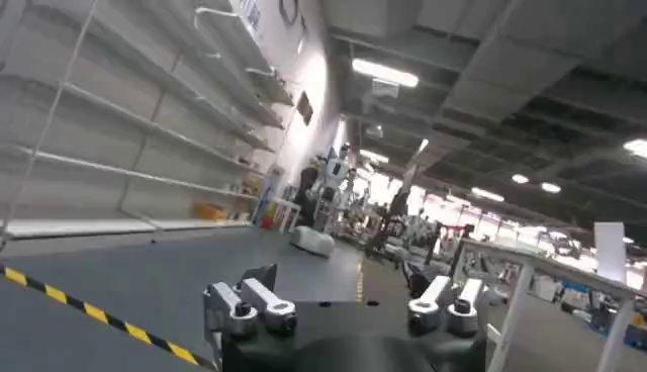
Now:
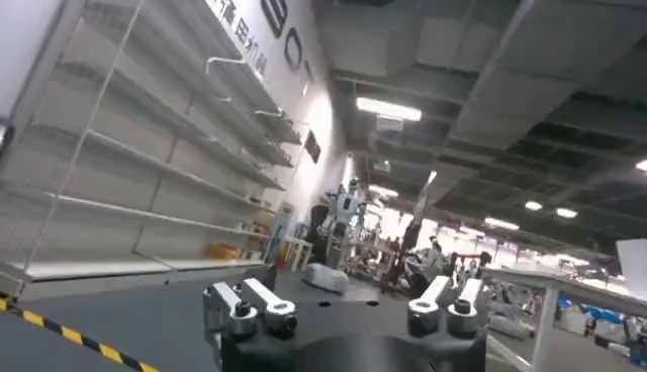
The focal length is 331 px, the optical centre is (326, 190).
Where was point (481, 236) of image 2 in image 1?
[467, 205]
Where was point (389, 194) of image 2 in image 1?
[380, 159]
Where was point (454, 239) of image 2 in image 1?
[440, 207]
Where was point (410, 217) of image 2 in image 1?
[399, 184]
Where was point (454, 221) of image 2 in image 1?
[442, 190]
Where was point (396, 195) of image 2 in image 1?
[387, 161]
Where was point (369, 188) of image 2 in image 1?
[360, 152]
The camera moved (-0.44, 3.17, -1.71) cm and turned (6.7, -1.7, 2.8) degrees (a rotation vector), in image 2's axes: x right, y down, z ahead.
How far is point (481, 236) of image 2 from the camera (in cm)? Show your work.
Same point in image 1: (467, 205)
Lens distortion: small
Without the rotation = (467, 205) rotated by (-6.7, 1.7, -2.8) degrees = (482, 237)
Shift in x = 482 - 481 = 1 px, too small to triangulate
Depth by eye ≈ 548.2 cm
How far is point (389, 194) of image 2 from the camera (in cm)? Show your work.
Same point in image 1: (380, 159)
Lens distortion: small
Without the rotation = (380, 159) rotated by (-6.7, 1.7, -2.8) degrees = (389, 195)
Shift in y = 195 - 194 = 1 px, too small to triangulate
Depth by eye ≈ 566.3 cm
